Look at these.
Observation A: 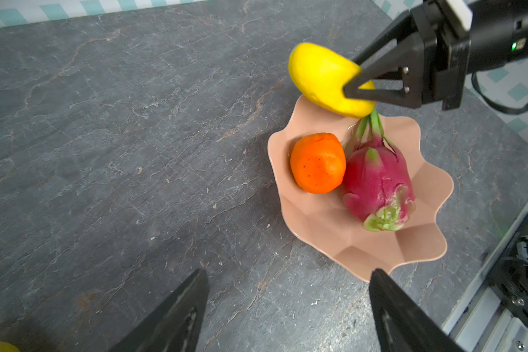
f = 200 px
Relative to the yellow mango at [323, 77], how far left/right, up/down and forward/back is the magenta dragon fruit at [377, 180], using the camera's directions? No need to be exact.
Right 6 cm / down 11 cm / forward 1 cm

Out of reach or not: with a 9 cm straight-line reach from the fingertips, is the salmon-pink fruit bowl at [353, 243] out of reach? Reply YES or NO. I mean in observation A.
YES

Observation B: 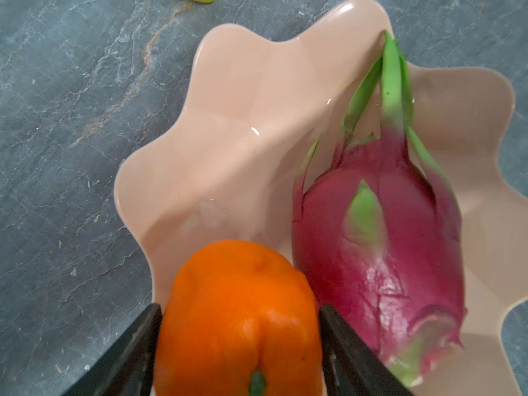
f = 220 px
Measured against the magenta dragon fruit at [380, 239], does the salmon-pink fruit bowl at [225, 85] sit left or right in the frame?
Left

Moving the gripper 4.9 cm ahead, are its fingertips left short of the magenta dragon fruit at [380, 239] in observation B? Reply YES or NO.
NO

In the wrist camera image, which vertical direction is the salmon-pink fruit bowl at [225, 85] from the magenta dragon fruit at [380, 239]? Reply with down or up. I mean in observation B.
Up

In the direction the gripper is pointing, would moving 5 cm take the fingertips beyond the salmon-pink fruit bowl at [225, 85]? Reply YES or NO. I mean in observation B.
NO

